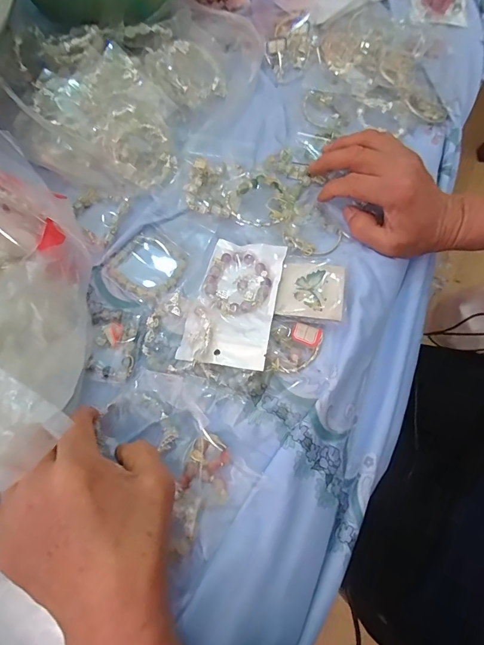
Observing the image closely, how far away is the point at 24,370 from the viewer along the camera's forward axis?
0.246 meters

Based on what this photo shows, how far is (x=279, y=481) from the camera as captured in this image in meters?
0.283

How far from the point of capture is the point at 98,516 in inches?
8.05

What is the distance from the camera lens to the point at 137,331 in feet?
1.085

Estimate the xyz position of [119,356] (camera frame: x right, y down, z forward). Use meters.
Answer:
(-0.104, 0.029, 0.322)

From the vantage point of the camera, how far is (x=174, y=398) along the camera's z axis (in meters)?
0.311

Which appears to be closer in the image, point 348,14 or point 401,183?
point 401,183

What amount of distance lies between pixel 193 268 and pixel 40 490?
0.217m

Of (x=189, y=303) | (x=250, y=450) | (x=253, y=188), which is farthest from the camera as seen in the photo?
(x=253, y=188)

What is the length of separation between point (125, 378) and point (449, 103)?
472 mm

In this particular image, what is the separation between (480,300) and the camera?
39.45 inches

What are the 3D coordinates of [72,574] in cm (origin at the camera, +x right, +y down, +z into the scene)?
(-9.1, 13.5, 20.2)

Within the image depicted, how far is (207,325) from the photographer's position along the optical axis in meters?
0.317

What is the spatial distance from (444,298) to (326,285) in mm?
941

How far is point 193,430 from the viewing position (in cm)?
30.2

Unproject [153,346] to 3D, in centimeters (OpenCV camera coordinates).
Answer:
(-7.6, 2.0, 32.8)

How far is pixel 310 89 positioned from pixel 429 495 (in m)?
0.483

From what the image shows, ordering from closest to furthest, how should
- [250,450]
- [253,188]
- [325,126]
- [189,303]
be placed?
[250,450] → [189,303] → [253,188] → [325,126]

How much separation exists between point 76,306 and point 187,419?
0.123 metres

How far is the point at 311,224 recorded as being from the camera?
369 mm

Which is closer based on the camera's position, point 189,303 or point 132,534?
point 132,534

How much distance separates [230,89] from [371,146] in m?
0.190

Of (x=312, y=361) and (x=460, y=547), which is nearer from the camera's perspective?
(x=312, y=361)
